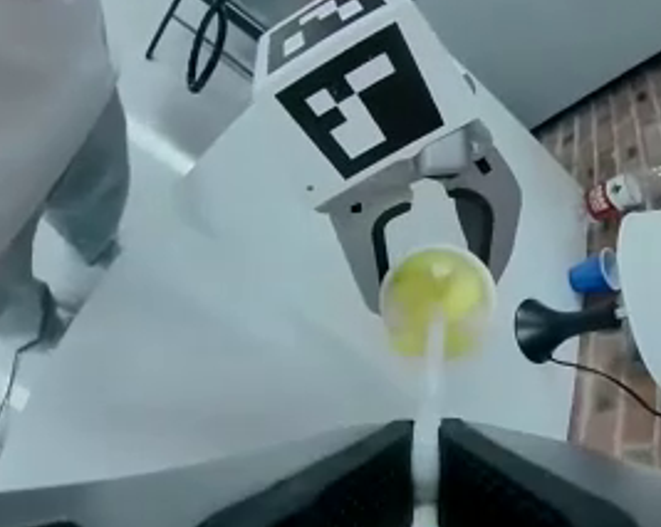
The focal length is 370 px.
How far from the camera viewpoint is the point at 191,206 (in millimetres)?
349

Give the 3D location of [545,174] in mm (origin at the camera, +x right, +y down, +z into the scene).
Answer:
(401, -169, 616)

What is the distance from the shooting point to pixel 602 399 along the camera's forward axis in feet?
1.467

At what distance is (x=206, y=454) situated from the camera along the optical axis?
301 mm

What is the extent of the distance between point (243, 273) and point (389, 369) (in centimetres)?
17.7

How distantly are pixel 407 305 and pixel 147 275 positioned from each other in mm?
226

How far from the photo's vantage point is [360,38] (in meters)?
0.115

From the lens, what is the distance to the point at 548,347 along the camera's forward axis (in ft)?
1.494

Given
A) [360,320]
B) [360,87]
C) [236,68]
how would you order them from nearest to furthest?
[360,87], [360,320], [236,68]

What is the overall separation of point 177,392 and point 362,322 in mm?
185

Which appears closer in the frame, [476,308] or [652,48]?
[476,308]

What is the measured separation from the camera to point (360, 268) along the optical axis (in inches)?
9.25

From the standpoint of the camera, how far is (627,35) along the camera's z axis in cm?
57.2

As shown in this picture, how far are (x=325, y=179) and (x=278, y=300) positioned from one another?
21.6cm

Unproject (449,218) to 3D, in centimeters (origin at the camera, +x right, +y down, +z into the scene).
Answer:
(15.6, -5.9, 47.8)

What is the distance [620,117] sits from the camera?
68.0 cm

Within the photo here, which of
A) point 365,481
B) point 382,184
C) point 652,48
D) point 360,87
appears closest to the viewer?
point 365,481

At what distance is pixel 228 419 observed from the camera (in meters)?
0.316

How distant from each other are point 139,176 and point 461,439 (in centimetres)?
114.7

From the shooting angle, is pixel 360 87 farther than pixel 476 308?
No

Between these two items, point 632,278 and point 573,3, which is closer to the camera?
point 632,278

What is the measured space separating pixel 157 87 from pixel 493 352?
120.7cm

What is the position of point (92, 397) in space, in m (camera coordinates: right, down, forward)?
(-0.188, 0.103, 0.279)
